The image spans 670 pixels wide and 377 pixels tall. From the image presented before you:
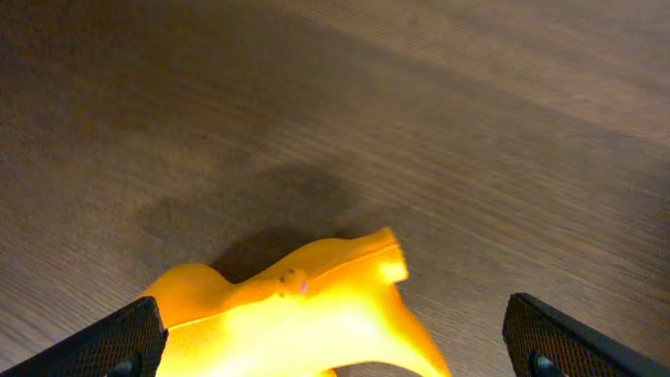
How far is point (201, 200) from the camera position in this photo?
0.232 m

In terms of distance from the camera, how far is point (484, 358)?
208mm

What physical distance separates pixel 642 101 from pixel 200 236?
1.027 ft

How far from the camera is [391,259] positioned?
16.8 cm

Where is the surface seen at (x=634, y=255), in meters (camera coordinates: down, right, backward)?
(0.042, 0.188, -0.221)

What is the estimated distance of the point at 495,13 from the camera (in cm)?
26.2

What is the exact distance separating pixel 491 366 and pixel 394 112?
0.168 m

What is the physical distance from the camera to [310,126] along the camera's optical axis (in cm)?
24.3

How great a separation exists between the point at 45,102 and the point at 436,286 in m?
0.291

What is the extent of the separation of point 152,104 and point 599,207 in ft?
1.005

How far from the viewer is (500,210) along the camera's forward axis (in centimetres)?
22.8

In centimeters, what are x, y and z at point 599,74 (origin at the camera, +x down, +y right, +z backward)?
(-8.1, 18.8, -25.0)

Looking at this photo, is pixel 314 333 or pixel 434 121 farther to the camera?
pixel 434 121

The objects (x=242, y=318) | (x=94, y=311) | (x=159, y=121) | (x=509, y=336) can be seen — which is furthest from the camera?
(x=159, y=121)

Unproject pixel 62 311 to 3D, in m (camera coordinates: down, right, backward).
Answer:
(0.074, -0.165, -0.215)

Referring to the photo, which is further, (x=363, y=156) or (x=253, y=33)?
(x=253, y=33)

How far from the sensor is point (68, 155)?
0.784 ft

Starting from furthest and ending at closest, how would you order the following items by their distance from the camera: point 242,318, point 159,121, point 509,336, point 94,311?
point 159,121
point 94,311
point 242,318
point 509,336

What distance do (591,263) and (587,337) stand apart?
0.190 m

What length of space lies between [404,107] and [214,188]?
5.43 inches

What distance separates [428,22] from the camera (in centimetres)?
26.1

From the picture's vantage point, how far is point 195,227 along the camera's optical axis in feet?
0.746

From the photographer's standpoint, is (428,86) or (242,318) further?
(428,86)
